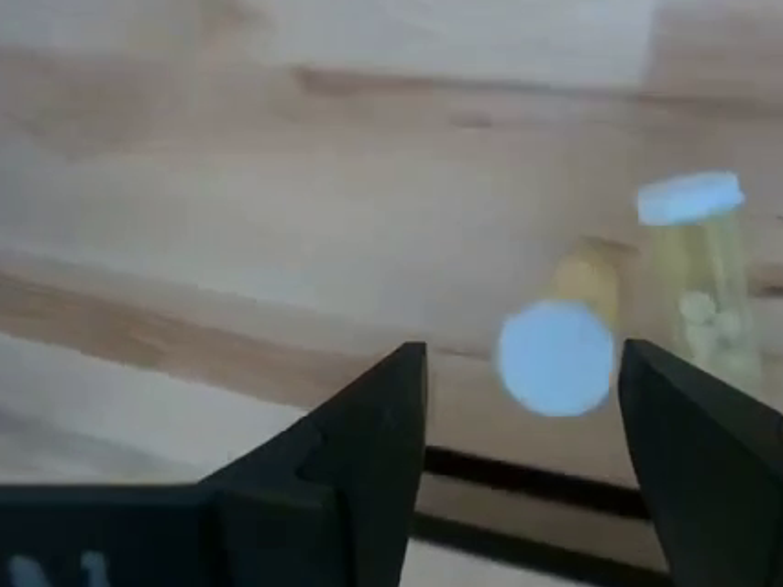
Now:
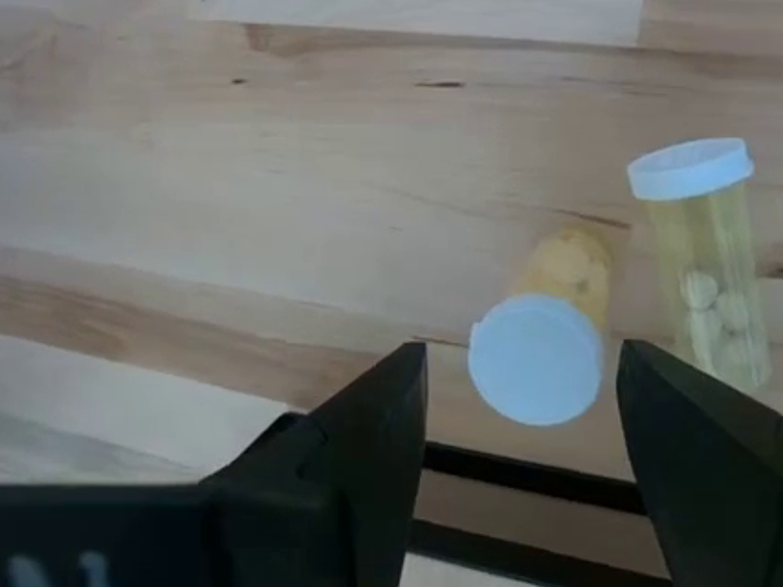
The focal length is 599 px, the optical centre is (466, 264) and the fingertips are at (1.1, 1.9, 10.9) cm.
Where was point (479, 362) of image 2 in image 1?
[504, 354]
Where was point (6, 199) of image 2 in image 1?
[64, 217]
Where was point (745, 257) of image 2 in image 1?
[738, 278]
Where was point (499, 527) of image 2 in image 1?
[513, 526]
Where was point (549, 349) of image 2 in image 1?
[566, 343]
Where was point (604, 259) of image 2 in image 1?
[614, 279]
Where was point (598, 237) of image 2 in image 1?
[609, 259]
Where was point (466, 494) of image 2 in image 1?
[483, 498]
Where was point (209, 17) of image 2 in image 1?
[272, 61]
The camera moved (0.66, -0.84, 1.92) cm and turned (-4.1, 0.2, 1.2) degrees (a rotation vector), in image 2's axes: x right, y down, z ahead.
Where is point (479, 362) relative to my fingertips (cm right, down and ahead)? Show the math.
In image 1: (504, 354)
Lens distortion: small
Without the rotation = (504, 354) rotated by (4.1, -0.2, -1.2) degrees = (503, 310)
Shift in y = 310 − 362 = -52 px
Pixels from centre = 310 − 264 = 46 px
Depth = (focal length × move down − pixels from centre × move ahead) / shift = (599 × (-0.84) − 46 × 1.92) / (-52) = (-503.16 − 88.32) / (-52) = -591.48 / (-52) = 11.4 cm
Right of the camera = (x − centre x) × depth / focal length = (479 − 466) × 11.4 / 599 = 0.2 cm
Down from the camera = (y − centre y) × depth / focal length = (362 − 264) × 11.4 / 599 = 1.9 cm
Offset = (right, down, depth) − fingertips = (0.2, 1.9, 11.4) − (1.1, 1.9, 10.9) = (-0.9, 0.0, 0.5) cm
Between the fingers? yes
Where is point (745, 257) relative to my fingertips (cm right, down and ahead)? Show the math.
In image 1: (738, 278)
Lens distortion: small
Without the rotation = (738, 278) rotated by (4.1, -0.2, -1.2) degrees = (736, 229)
Shift in y = 229 − 257 = -28 px
Pixels from centre = 229 − 264 = -35 px
Depth = (focal length × move down − pixels from centre × move ahead) / shift = (599 × (-0.84) − (-35) × 1.92) / (-28) = (-503.16 − (-67.2)) / (-28) = -435.96 / (-28) = 15.6 cm
Right of the camera = (x − centre x) × depth / focal length = (745 − 466) × 15.6 / 599 = 7.3 cm
Down from the camera = (y − centre y) × depth / focal length = (257 − 264) × 15.6 / 599 = -0.2 cm
Offset = (right, down, depth) − fingertips = (7.3, -0.2, 15.6) − (1.1, 1.9, 10.9) = (6.2, -2.1, 4.7) cm
Between the fingers? no
